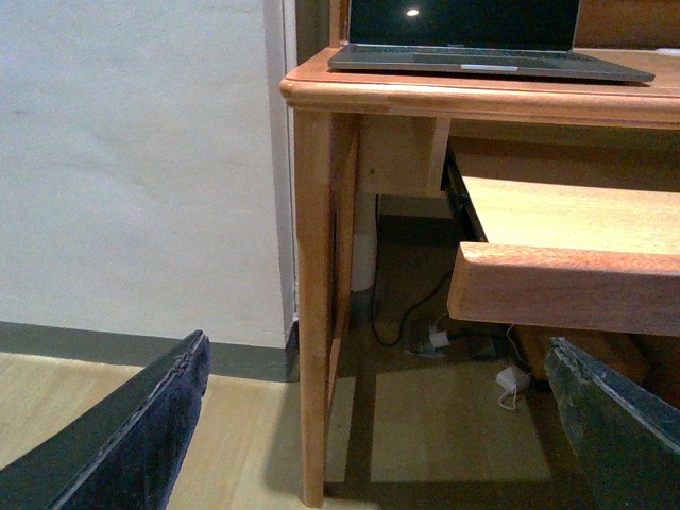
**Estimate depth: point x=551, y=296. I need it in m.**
Point x=551, y=296 sits about 0.245 m away.

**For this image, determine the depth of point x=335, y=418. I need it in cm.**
Roughly 90.1 cm from the viewpoint.

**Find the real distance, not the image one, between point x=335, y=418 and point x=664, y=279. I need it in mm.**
Estimated: 767 mm.

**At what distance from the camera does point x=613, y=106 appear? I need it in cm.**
It's 35.1 cm away.

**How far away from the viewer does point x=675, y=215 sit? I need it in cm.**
It's roughly 32.8 cm from the lens.

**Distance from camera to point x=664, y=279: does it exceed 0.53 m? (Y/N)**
N

